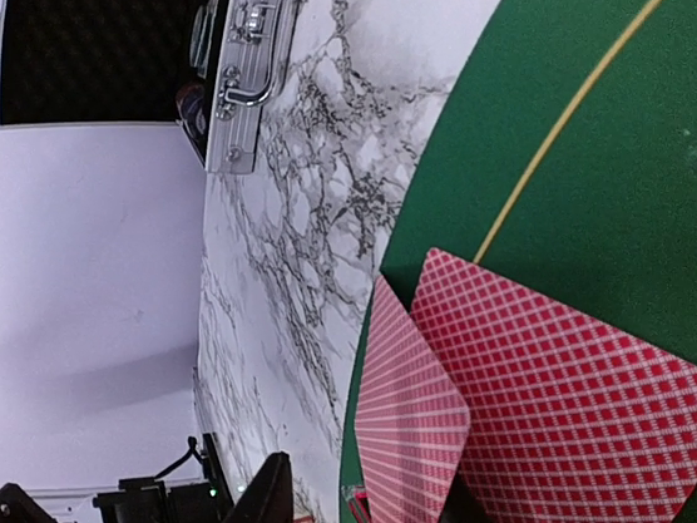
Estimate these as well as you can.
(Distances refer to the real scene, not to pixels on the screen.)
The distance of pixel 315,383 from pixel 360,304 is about 6.3 cm.
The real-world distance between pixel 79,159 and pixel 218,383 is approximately 30.1 cm.
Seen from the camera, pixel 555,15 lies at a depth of 7.7 cm.
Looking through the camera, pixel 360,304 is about 16.1 cm away.
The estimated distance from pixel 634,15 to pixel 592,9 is 1.1 cm.
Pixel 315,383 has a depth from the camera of 20.3 cm.
